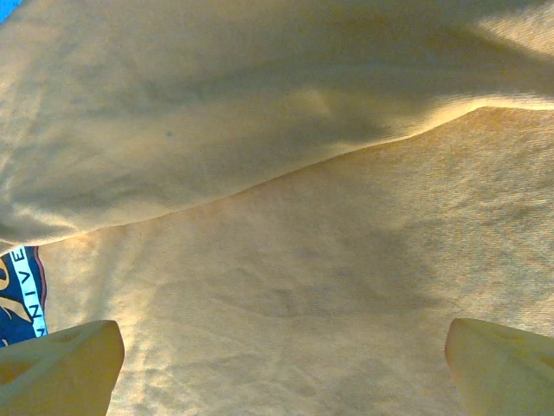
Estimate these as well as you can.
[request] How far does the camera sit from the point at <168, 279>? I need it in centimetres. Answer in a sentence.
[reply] Its depth is about 17.3cm.
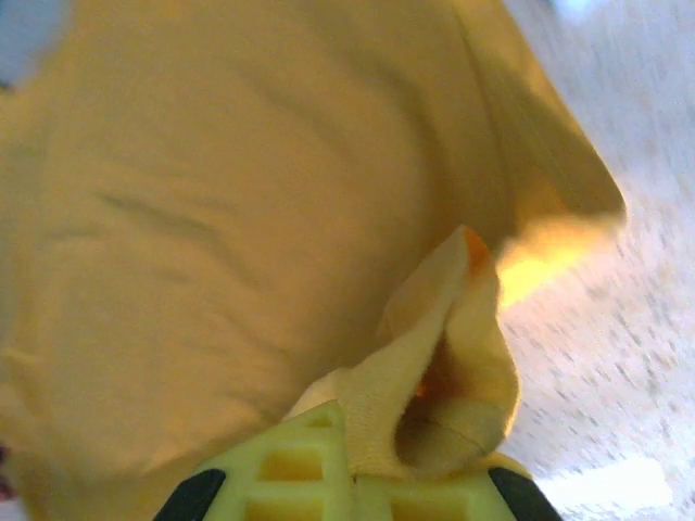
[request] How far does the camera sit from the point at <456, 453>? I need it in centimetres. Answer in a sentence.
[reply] Its depth is about 6.7cm.
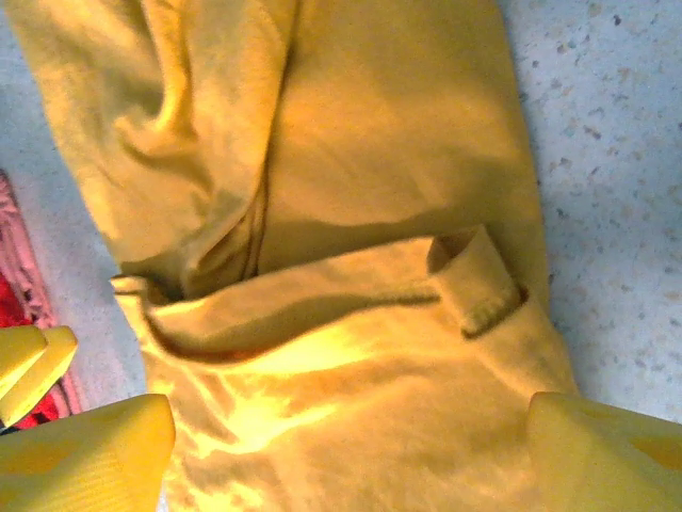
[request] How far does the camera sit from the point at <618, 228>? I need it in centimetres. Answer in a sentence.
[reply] Its depth is about 11.2cm.
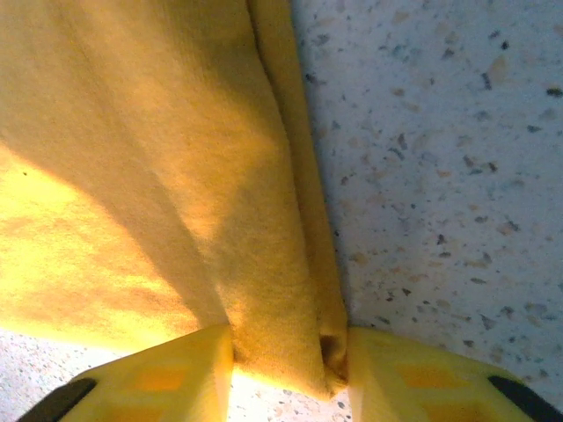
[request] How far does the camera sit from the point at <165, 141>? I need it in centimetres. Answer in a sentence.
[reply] Its depth is about 6.7cm.
